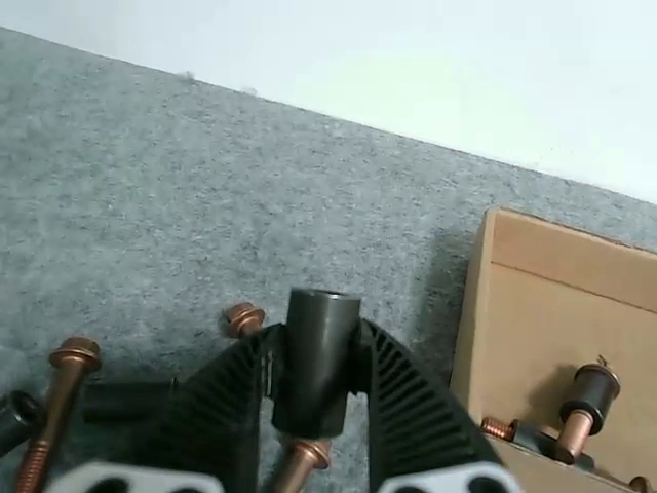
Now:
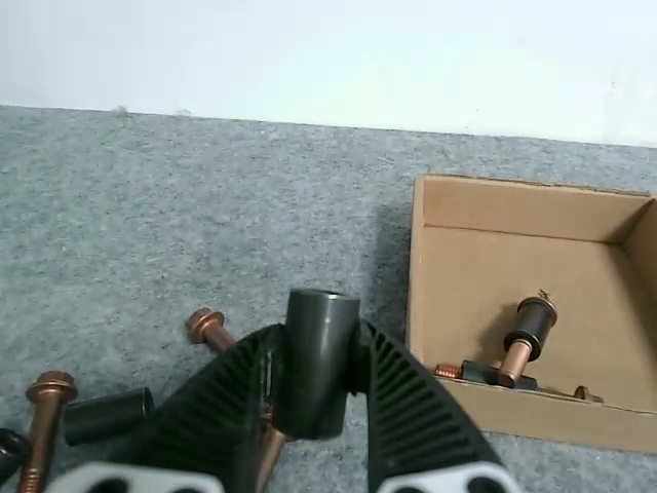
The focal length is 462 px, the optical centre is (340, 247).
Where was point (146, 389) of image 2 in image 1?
[174, 378]
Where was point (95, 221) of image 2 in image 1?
[146, 185]
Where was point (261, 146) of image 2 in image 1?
[323, 141]
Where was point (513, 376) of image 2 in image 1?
[573, 452]
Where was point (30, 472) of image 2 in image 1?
[39, 445]
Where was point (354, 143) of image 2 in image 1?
[419, 157]
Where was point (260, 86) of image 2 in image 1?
[333, 80]
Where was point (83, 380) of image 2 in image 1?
[109, 353]
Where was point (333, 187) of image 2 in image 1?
[391, 199]
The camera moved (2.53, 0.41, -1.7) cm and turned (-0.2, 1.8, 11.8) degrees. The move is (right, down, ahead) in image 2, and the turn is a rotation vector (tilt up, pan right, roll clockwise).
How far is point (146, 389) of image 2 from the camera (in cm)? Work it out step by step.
Match in image 1: (174, 378)
Lens distortion: small
Corrected for the turn = (174, 378) rotated by (0.2, -1.8, -11.8) degrees = (188, 411)
Parallax in x = 188 - 146 = 42 px
Pixels from centre = 188 - 340 = -152 px
Depth = (focal length × move right - pixels from centre × move ahead) / parallax = (462 × 2.53 - (-152) × (-1.7)) / 42 = (1168.86 - 258.4) / 42 = 910.46 / 42 = 21.7 cm
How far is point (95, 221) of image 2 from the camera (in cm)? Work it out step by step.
Match in image 1: (146, 185)
Lens distortion: small
Corrected for the turn = (146, 185) rotated by (0.2, -1.8, -11.8) degrees = (120, 226)
Parallax in x = 120 - 95 = 25 px
Pixels from centre = 120 - 340 = -220 px
Depth = (focal length × move right - pixels from centre × move ahead) / parallax = (462 × 2.53 - (-220) × (-1.7)) / 25 = (1168.86 - 374) / 25 = 794.86 / 25 = 31.8 cm
